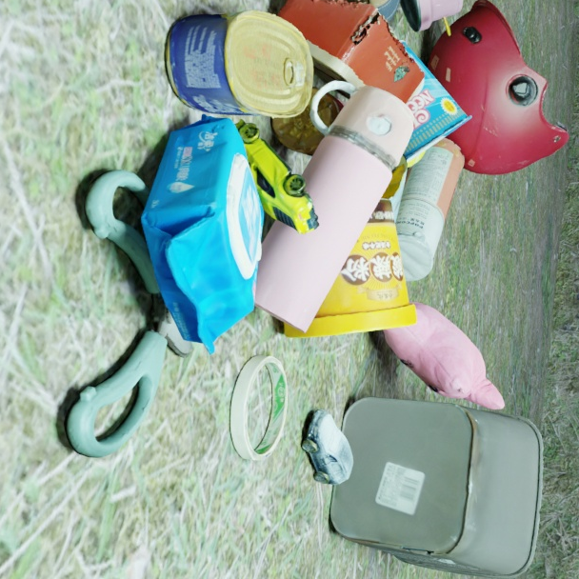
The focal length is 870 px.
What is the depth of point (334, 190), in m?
0.664
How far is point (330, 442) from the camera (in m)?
0.848
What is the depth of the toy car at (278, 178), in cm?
65.3
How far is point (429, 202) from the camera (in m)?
1.063
